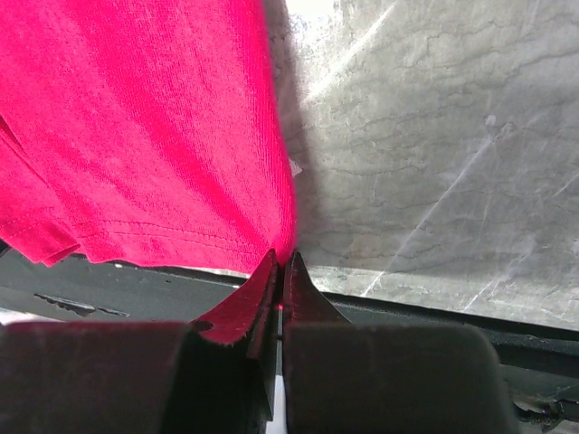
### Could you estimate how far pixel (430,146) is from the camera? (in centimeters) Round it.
9cm.

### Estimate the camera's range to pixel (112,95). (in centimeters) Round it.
11cm.

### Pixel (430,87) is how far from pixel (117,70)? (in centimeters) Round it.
9cm.

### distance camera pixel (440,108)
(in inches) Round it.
3in.

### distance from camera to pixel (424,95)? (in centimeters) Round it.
8cm.

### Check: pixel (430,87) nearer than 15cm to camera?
Yes.

